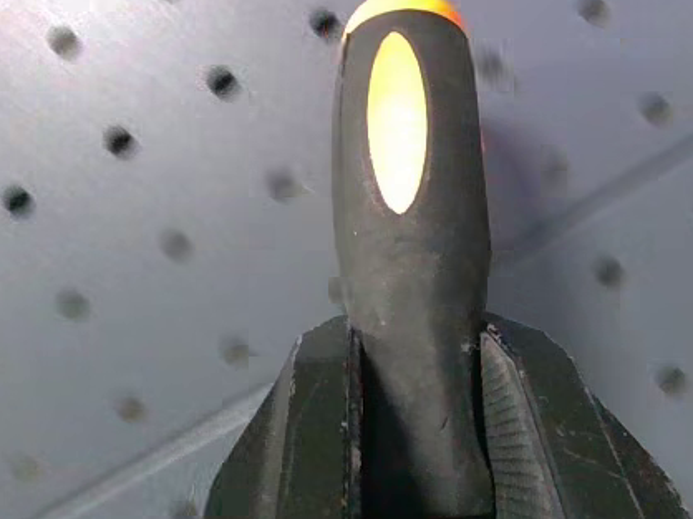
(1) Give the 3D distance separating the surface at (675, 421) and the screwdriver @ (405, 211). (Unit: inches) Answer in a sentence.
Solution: The estimated distance from the screwdriver @ (405, 211) to the surface at (675, 421) is 4 inches.
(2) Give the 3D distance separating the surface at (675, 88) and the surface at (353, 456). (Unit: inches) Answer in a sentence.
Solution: The estimated distance from the surface at (353, 456) to the surface at (675, 88) is 5 inches.
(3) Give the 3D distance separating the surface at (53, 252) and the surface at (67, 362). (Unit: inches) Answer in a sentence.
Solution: The estimated distance from the surface at (67, 362) to the surface at (53, 252) is 1 inch.
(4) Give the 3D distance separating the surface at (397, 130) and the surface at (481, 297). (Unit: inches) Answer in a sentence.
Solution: The estimated distance from the surface at (481, 297) to the surface at (397, 130) is 1 inch.
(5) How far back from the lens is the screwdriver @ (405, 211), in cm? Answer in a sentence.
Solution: The range from the camera to the screwdriver @ (405, 211) is 9 centimeters.
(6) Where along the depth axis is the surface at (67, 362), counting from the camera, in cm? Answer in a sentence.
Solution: Relative to the camera, the surface at (67, 362) sits at a depth of 15 centimeters.
